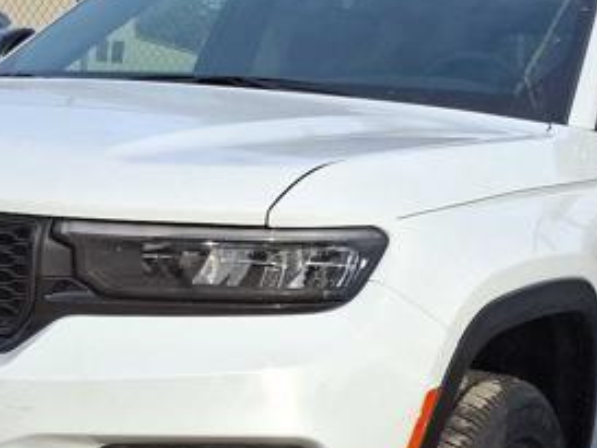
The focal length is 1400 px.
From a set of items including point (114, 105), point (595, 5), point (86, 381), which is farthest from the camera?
point (595, 5)

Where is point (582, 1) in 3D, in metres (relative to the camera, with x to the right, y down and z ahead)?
(0.65, -0.51, 3.34)

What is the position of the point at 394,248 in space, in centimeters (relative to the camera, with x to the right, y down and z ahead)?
(14, 4, 213)

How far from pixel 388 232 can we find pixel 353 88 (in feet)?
3.62

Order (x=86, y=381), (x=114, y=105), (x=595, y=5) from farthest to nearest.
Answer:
(x=595, y=5) → (x=114, y=105) → (x=86, y=381)

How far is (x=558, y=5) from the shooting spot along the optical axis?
334cm

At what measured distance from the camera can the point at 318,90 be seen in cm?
317

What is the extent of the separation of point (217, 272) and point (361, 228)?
227 millimetres

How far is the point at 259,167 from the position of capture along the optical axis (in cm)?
212

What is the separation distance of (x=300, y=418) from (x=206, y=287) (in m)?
0.24

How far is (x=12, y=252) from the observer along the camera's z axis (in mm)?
2091

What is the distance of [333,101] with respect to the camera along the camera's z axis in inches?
118

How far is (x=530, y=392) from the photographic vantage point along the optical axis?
2.52m

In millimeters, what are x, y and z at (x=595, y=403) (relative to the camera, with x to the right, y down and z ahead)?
(607, 369, 2908)

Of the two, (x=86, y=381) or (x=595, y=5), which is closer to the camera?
(x=86, y=381)

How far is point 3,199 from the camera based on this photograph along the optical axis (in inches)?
81.8

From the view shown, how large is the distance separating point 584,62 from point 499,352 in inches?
31.8

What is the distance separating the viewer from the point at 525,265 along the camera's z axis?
2.46 metres

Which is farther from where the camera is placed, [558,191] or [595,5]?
[595,5]

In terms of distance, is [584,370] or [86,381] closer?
[86,381]

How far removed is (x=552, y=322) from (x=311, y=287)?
2.83 ft

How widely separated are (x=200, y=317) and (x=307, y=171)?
28 cm

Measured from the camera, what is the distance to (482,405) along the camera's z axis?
7.83ft
